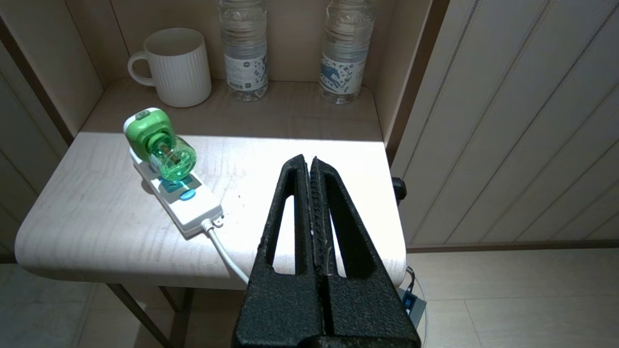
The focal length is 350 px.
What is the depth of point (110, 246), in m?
0.426
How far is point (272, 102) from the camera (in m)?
0.589
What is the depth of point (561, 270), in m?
1.132
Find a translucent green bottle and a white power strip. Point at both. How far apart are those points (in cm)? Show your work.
Translucent green bottle: pixel (162, 149), depth ≈ 40.9 cm
White power strip: pixel (190, 203), depth ≈ 42.8 cm
Gap in the image plane ≈ 7.0 cm
Depth gap = 42.8 - 40.9 = 1.9 cm
Distance = √(gap in the image plane² + depth gap²) = √(7.0² + 1.9²) = 7.3 cm
